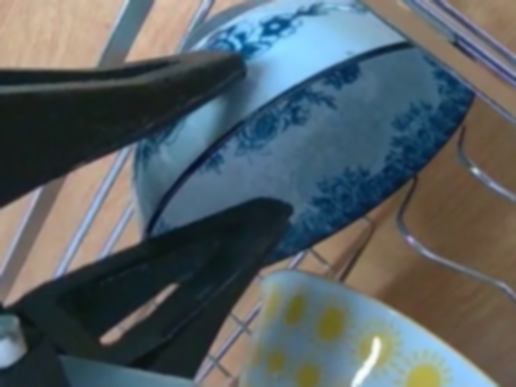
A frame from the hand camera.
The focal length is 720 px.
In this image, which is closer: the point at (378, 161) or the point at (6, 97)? point at (6, 97)
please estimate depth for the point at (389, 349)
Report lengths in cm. 21.3
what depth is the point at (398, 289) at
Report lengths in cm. 33.0
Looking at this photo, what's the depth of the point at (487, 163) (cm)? 28.7
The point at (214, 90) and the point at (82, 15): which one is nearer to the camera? point at (214, 90)
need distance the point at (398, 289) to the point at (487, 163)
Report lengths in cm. 7.6
